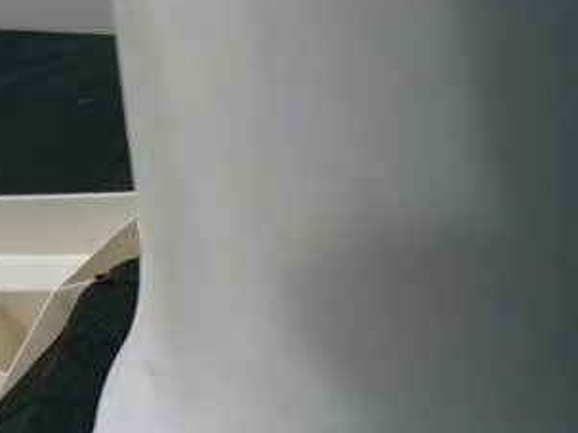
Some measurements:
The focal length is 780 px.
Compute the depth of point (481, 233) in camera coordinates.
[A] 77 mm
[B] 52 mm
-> [B]
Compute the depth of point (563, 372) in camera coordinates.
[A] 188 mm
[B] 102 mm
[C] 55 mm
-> [C]
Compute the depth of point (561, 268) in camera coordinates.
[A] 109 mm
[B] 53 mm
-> [B]
